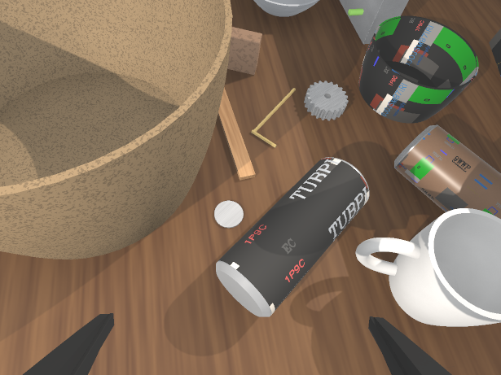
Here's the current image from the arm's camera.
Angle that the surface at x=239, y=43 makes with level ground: 89 degrees
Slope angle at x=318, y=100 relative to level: 1 degree
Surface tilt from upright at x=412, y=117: 12 degrees
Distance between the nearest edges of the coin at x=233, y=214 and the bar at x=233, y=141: 0.024m
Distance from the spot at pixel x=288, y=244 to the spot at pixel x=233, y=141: 0.135m
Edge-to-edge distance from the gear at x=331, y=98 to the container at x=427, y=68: 0.022m
